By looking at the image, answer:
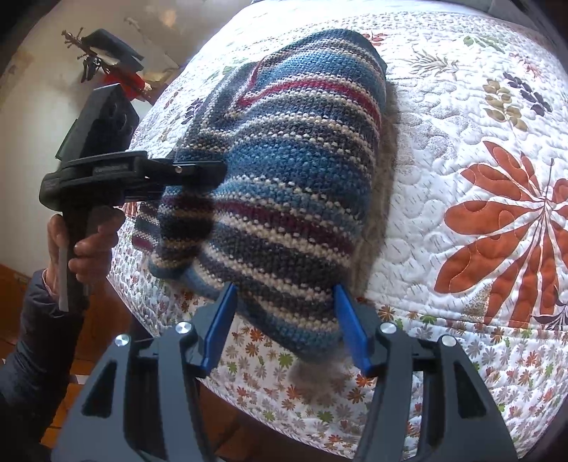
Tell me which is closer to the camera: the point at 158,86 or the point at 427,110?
the point at 427,110

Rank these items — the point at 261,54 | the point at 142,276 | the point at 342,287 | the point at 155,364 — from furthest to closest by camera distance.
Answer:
the point at 261,54
the point at 142,276
the point at 342,287
the point at 155,364

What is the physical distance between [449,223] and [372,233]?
0.06 meters

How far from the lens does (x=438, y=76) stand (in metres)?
0.15

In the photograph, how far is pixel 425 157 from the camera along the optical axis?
0.15 m

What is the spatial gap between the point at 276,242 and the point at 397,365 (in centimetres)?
8.6

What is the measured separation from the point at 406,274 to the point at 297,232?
3.46 inches

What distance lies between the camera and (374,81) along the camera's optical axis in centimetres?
13.0

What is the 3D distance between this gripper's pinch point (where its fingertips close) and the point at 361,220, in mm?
65

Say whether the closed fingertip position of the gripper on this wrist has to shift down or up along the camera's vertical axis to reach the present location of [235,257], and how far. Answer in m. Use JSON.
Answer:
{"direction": "up", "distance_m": 0.022}

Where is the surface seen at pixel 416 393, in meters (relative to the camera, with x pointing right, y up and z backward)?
(0.093, -0.113, -0.102)

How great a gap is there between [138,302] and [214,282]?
241 millimetres

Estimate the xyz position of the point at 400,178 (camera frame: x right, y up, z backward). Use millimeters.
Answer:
(93, 45, -155)

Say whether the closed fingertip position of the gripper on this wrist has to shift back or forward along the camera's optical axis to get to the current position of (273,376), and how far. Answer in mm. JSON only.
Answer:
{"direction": "forward", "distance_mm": 29}

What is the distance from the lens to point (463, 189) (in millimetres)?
125

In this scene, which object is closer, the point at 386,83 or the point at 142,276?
the point at 386,83

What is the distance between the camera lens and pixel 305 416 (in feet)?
0.44

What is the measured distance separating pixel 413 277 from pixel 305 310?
82 mm

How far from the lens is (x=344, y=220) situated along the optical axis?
121 mm

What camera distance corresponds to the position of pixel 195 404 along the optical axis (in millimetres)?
46

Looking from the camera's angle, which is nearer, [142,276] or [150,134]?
[142,276]

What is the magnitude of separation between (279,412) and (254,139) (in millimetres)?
220

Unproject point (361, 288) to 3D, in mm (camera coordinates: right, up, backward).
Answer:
(57, -40, -153)

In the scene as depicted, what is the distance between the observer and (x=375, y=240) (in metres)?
0.16

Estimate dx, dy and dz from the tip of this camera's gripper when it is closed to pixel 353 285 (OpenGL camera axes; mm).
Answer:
(50, -2, -27)

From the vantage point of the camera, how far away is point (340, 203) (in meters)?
0.12

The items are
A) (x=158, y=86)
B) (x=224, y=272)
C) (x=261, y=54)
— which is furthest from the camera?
(x=158, y=86)
